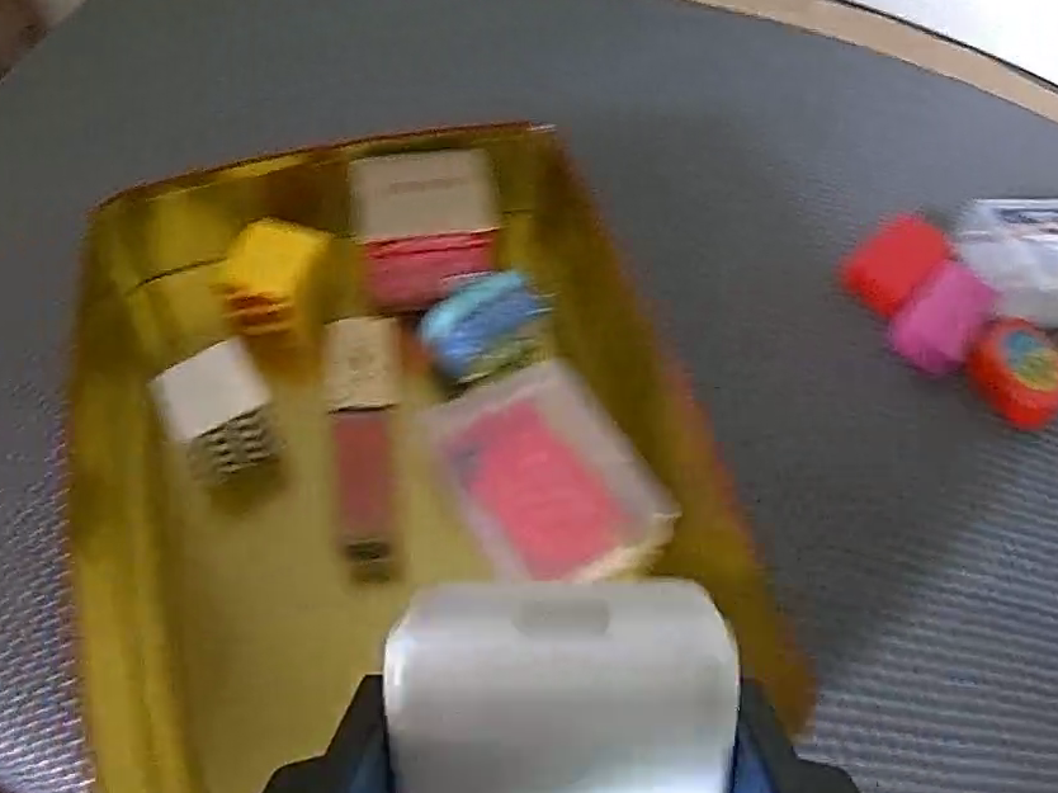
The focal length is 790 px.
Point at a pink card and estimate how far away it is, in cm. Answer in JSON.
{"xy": [548, 466], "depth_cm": 24.0}
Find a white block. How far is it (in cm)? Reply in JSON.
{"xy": [218, 407], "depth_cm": 22.1}
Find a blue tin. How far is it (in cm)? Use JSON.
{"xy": [482, 319], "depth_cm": 25.1}
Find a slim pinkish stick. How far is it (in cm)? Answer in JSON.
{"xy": [362, 484], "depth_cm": 22.9}
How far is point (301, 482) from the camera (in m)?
0.253
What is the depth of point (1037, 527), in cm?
28.1
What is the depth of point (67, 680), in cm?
21.7
